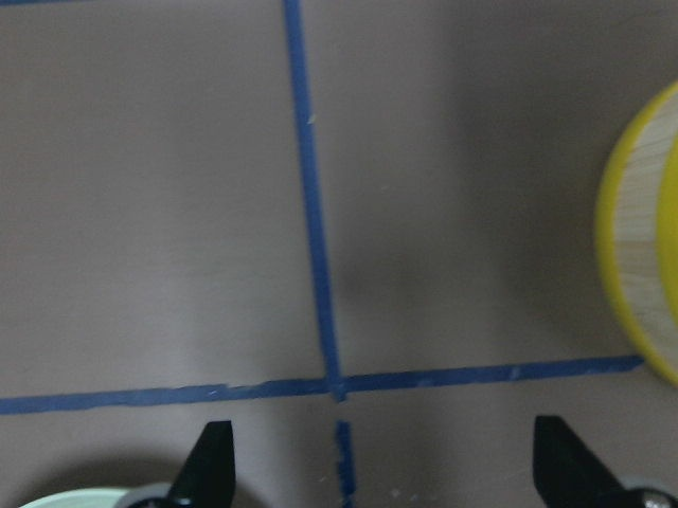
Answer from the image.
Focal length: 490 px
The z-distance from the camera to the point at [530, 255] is 28.8 cm.
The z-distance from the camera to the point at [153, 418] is 29.1 cm.
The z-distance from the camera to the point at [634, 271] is 25.8 cm.
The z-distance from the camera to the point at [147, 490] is 28.2 cm.
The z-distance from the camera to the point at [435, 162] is 28.5 cm.
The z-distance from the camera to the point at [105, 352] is 28.8 cm.
